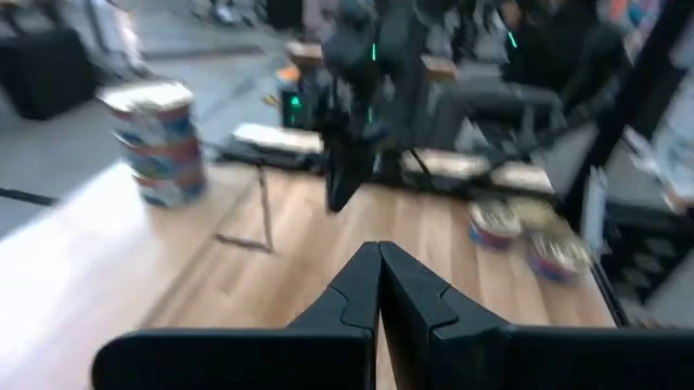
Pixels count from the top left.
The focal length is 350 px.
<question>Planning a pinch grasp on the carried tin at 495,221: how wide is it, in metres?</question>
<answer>0.083</answer>
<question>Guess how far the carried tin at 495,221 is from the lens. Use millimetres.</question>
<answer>605</answer>
